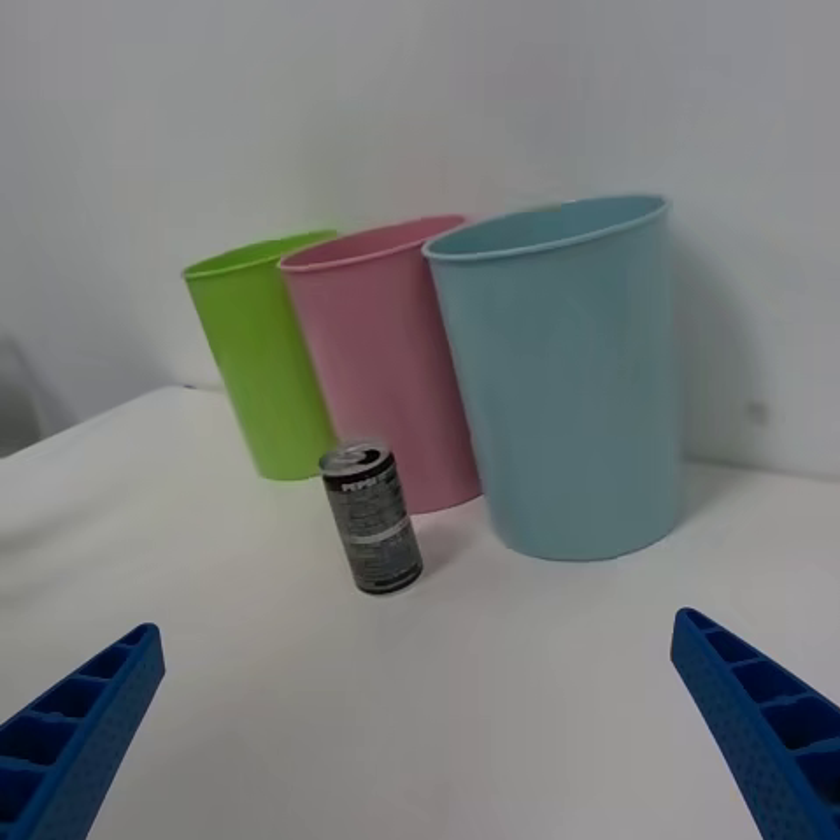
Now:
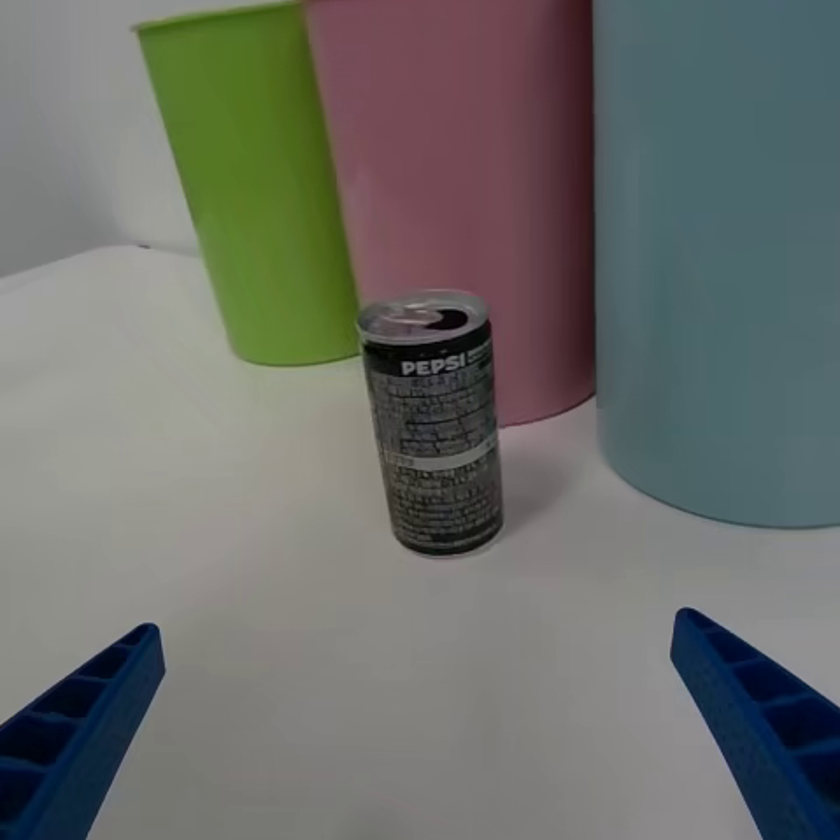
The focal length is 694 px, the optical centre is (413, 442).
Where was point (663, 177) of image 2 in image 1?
[475, 372]
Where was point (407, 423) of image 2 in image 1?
[350, 518]
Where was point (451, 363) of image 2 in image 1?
[368, 483]
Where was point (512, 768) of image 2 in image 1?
[405, 696]
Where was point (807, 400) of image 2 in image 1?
[575, 486]
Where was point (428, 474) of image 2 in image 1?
[365, 545]
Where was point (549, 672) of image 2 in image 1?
[433, 650]
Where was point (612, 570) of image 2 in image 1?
[480, 594]
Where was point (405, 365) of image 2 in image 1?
[344, 486]
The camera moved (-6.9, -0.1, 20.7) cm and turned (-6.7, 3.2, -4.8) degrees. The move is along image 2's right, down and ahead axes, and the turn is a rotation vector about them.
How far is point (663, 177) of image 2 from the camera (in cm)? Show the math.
Same point in image 1: (475, 372)
Lens distortion: small
Without the rotation = (475, 372) rotated by (6.7, -3.2, 4.8) degrees = (446, 293)
Disparity in x = 446 - 663 = -217 px
Pixels from centre = 446 - 413 = 33 px
Depth = (focal length · move right - pixels from centre · move ahead) / disparity = (694 · (-6.9) - 33 · 20.7) / (-217) = (-4788.6 - 683.1) / (-217) = -5471.7 / (-217) = 25.2 cm
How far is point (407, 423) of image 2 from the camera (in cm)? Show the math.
Same point in image 1: (350, 518)
Lens distortion: small
Without the rotation = (350, 518) rotated by (6.7, -3.2, 4.8) degrees = (308, 430)
Disparity in x = 308 - 407 = -99 px
Pixels from centre = 308 - 413 = -105 px
Depth = (focal length · move right - pixels from centre · move ahead) / disparity = (694 · (-6.9) - (-105) · 20.7) / (-99) = (-4788.6 - (-2173.5)) / (-99) = -2615.1 / (-99) = 26.4 cm
